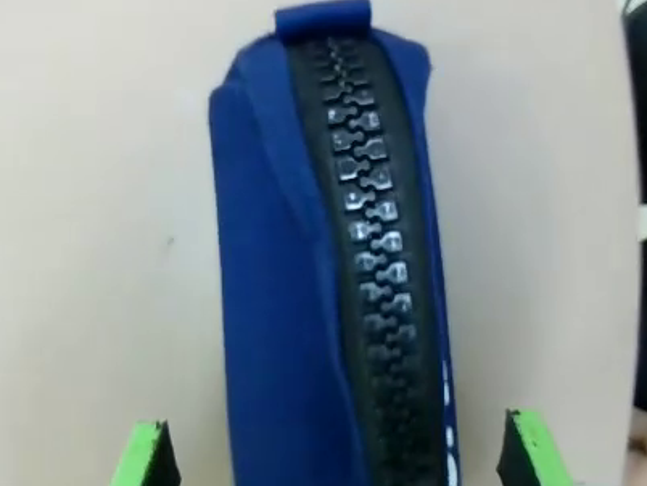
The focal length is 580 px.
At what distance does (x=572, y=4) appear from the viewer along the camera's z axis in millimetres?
240

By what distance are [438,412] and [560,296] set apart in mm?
124

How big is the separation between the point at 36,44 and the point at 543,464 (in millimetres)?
241

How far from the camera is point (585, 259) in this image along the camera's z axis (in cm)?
24.1

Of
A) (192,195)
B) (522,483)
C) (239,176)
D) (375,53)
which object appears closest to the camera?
(522,483)

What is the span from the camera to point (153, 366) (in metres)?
0.226

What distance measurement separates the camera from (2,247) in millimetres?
221

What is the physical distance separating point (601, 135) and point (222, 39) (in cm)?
16.8

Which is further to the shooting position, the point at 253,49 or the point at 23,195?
the point at 23,195

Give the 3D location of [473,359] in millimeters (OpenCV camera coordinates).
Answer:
(63, 48, 237)

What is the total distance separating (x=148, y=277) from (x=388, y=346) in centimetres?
12.1

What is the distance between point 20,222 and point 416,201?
16.7cm

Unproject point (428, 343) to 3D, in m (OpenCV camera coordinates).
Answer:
(0.026, 0.025, 0.142)

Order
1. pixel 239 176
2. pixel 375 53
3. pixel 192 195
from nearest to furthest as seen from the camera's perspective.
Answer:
pixel 375 53, pixel 239 176, pixel 192 195

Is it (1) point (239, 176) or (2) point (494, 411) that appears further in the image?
(2) point (494, 411)

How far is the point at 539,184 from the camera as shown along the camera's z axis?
0.784 ft

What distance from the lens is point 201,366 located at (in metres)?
0.228

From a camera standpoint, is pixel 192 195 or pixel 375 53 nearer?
pixel 375 53

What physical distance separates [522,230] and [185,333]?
0.145 meters

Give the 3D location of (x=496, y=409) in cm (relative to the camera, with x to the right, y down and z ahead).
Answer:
(7.5, 7.0, 23.8)

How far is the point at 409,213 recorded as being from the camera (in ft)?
0.471

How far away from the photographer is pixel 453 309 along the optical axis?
9.29 inches

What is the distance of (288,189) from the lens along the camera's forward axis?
152mm
